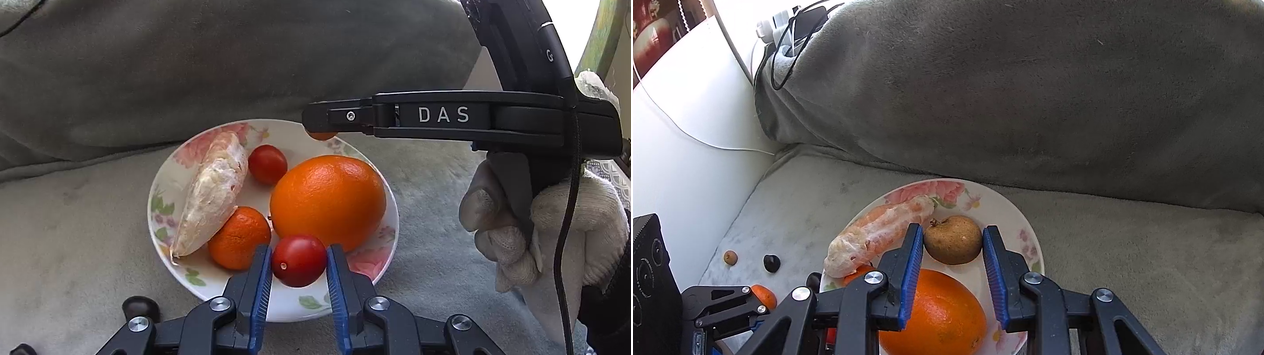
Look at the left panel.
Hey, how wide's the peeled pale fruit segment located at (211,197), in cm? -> Around 2.8 centimetres across.
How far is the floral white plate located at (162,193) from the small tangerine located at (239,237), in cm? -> 7.1 centimetres or so.
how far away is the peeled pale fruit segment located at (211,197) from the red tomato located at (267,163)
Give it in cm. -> Around 8.1 centimetres.
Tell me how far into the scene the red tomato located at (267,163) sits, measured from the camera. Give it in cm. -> It's 21.7 centimetres away.
